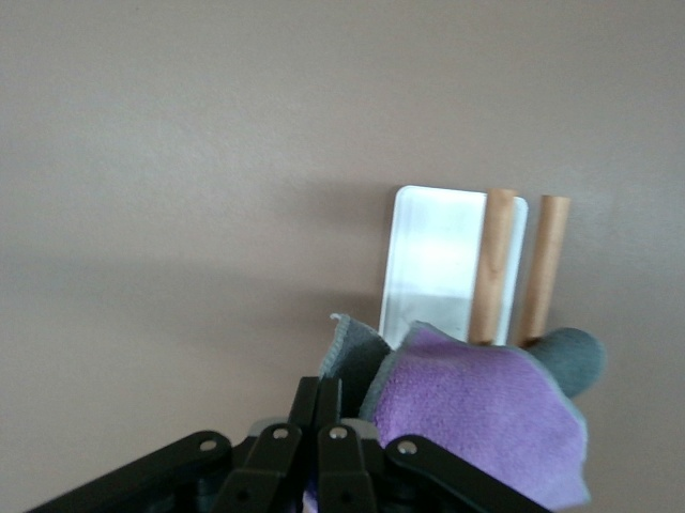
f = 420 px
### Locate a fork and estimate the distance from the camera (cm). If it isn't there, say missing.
missing

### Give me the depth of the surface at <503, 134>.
The surface at <503, 134> sits about 32.5 cm away.

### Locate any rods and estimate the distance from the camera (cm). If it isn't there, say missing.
<492, 257>, 29.7 cm

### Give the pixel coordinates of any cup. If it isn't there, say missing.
missing

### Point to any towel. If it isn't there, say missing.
<482, 412>

